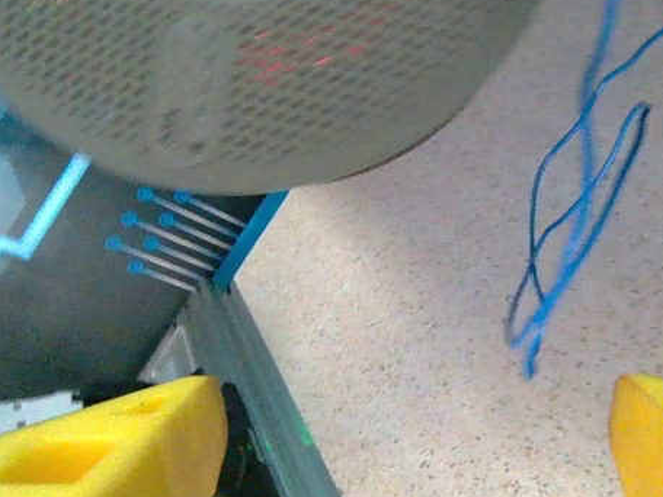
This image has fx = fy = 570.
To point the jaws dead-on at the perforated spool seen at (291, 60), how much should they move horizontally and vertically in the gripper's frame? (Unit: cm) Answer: 3.5 centimeters left, then 3.5 centimeters up
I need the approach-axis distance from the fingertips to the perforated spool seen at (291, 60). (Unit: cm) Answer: 9.3 centimeters
